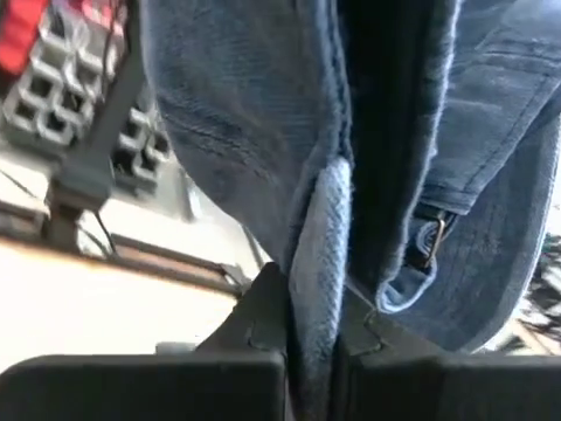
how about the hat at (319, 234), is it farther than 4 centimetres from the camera Yes
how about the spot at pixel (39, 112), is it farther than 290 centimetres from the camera No
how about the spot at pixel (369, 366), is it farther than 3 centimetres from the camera Yes
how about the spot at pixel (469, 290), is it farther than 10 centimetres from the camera Yes
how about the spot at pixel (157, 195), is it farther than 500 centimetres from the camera No
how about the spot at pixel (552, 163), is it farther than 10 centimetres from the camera Yes
